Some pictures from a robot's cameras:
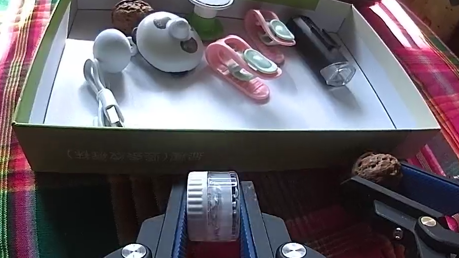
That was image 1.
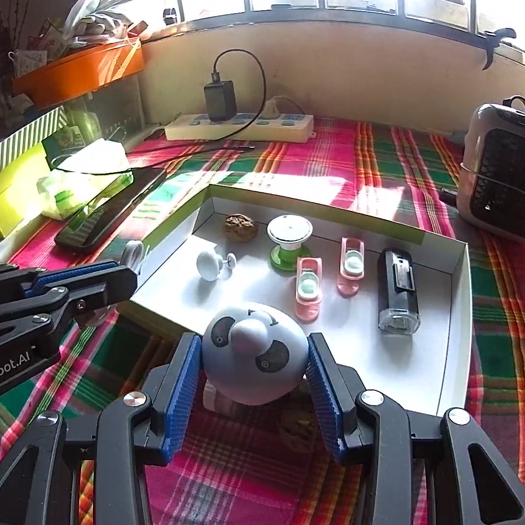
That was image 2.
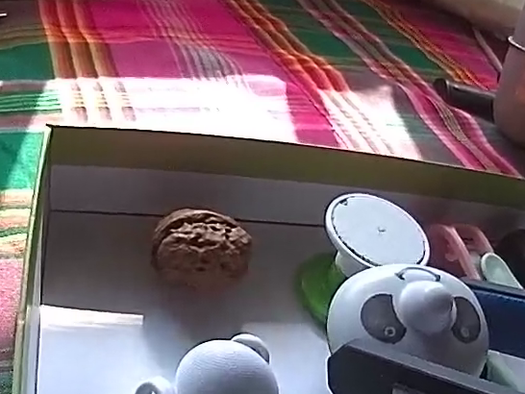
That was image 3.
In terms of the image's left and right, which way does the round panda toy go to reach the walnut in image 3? left
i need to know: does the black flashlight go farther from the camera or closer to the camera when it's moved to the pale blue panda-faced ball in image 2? closer
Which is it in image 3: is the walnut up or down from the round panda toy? up
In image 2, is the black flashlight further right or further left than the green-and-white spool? right
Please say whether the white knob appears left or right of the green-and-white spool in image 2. left
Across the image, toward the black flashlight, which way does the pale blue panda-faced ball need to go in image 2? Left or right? right
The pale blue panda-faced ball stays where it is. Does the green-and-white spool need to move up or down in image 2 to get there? down
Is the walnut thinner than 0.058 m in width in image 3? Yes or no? yes
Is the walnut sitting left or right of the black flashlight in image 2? left
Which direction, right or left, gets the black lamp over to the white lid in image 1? left
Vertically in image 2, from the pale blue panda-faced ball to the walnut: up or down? up
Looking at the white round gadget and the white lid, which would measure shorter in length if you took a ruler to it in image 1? the white lid
